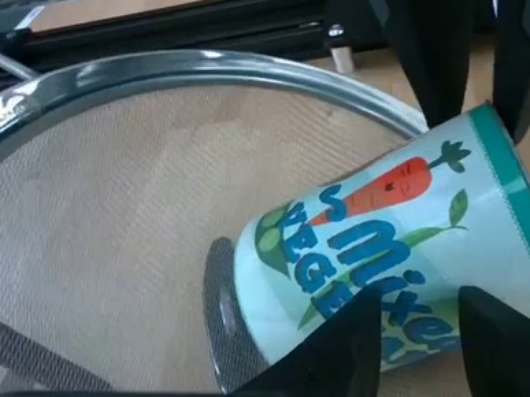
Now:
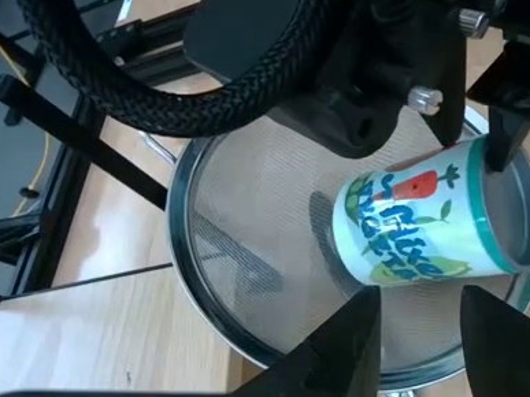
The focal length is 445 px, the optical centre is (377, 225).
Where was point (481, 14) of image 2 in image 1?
moved
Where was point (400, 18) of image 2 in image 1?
moved
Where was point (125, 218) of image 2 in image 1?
out of view
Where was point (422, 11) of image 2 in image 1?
moved
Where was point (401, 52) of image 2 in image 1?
moved
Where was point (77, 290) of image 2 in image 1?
out of view
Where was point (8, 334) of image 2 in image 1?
out of view
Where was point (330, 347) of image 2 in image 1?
on the gripper
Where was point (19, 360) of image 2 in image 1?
out of view
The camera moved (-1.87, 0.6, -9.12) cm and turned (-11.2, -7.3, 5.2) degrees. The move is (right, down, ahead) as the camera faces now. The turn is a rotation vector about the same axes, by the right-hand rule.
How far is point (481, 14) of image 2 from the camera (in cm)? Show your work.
Same point in image 1: it moved, so can't triangulate
Depth ~ 10.2 cm
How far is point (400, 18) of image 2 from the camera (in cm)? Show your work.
Same point in image 1: it moved, so can't triangulate
Depth ~ 8.8 cm
